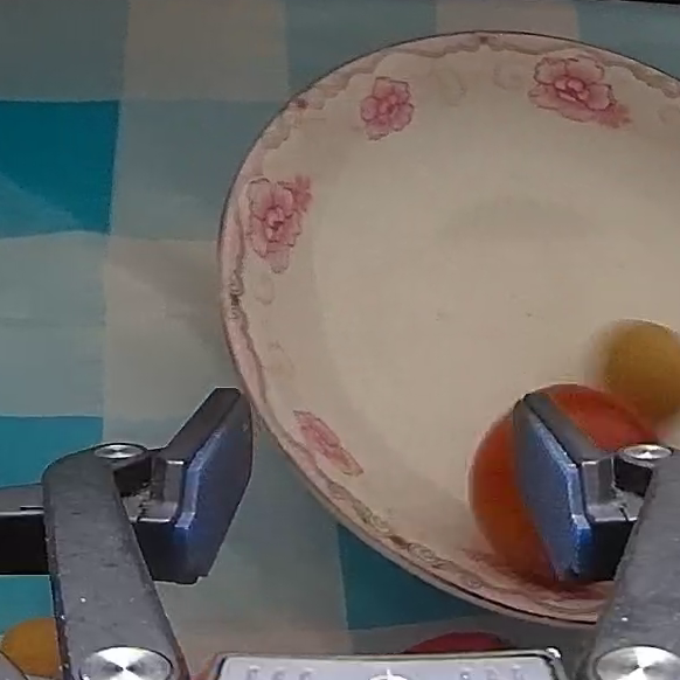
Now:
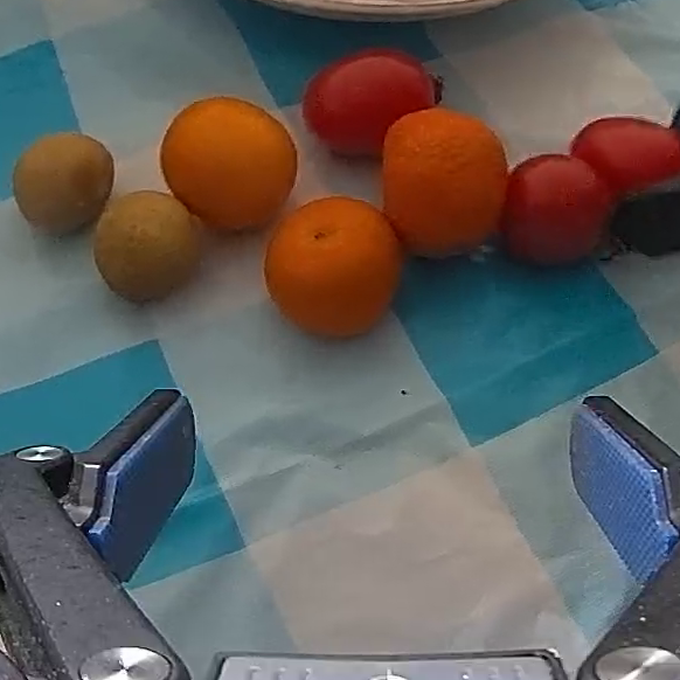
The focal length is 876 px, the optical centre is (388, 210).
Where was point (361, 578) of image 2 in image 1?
out of view
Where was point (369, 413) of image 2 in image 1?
out of view
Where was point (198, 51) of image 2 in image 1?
[274, 509]
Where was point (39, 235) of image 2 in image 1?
out of view
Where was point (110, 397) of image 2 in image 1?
out of view
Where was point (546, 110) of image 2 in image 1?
out of view
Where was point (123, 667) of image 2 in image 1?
on the gripper
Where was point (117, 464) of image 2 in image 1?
on the gripper
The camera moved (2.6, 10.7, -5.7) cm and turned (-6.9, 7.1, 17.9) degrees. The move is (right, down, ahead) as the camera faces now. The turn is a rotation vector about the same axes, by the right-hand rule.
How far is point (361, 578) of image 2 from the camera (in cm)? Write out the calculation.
Same point in image 1: out of view, so can't triangulate
Depth by eye ≈ 17.8 cm
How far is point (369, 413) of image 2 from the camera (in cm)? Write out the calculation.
Same point in image 1: out of view, so can't triangulate
Depth by eye ≈ 20.1 cm
